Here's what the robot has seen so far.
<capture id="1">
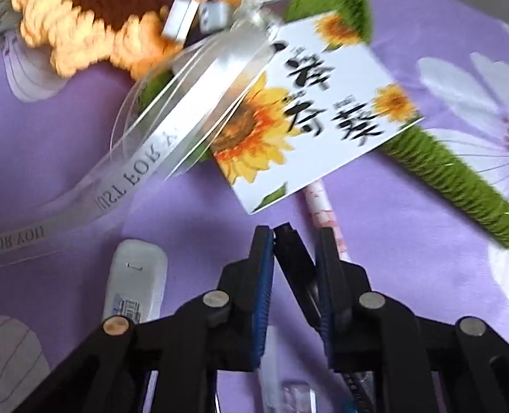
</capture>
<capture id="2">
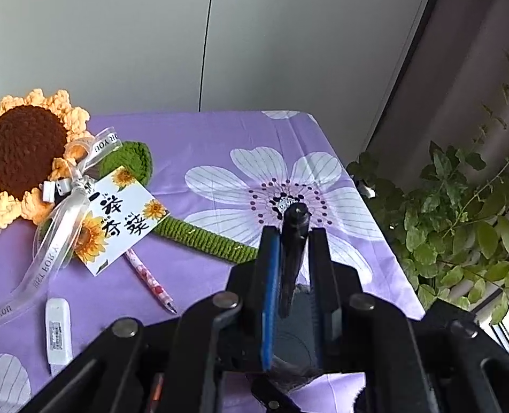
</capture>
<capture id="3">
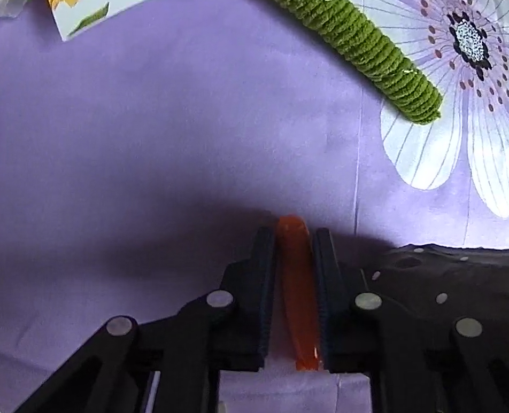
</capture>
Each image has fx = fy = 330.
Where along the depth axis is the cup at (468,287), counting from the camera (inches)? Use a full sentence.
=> The camera sees the cup at (468,287) at a depth of 3.4 in.
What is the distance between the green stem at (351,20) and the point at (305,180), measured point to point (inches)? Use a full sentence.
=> The direct distance between the green stem at (351,20) and the point at (305,180) works out to 3.0 in.
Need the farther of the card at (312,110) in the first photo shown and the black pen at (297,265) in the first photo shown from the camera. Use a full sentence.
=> Measured from the camera, the farther of the card at (312,110) in the first photo shown and the black pen at (297,265) in the first photo shown is the card.
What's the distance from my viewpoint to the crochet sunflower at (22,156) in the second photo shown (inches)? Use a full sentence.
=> The image puts the crochet sunflower at (22,156) in the second photo shown at a depth of 12.1 in.
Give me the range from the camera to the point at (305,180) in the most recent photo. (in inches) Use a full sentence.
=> The point at (305,180) in the most recent photo sits 5.5 in from the camera.
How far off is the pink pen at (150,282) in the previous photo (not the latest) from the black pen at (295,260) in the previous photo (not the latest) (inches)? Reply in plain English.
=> Straight-line distance, the black pen at (295,260) in the previous photo (not the latest) to the pink pen at (150,282) in the previous photo (not the latest): 9.1 in.
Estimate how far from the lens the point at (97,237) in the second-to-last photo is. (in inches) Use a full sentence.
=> The point at (97,237) in the second-to-last photo is at a depth of 12.3 in.
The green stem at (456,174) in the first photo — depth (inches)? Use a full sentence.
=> The distance between the lens and the green stem at (456,174) in the first photo is 6.1 in.
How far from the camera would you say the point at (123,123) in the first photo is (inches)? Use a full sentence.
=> Along the camera's viewing axis, the point at (123,123) in the first photo is 5.7 in out.
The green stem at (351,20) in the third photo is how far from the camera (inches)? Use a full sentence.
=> The range from the camera to the green stem at (351,20) in the third photo is 4.9 in.
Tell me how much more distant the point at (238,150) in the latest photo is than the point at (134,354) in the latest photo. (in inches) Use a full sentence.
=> The camera's distance to the point at (238,150) in the latest photo is greater than its distance to the point at (134,354) in the latest photo by 2.4 in.
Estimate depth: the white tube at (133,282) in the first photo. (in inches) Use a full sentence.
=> The white tube at (133,282) in the first photo has a depth from the camera of 5.2 in.
